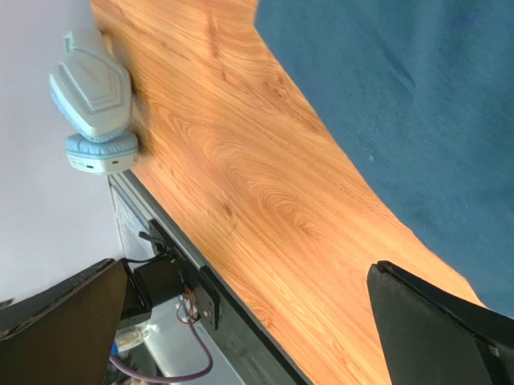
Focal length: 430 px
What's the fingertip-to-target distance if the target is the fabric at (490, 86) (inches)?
That's about 4.6 in.
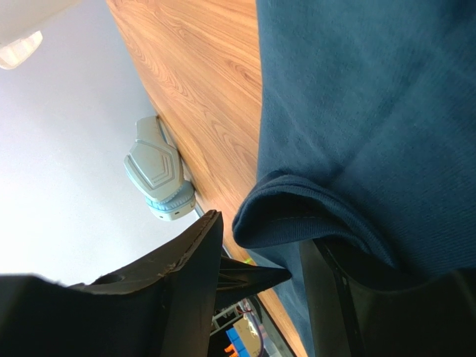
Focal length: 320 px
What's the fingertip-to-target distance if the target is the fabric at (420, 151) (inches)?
That's about 3.4 in.
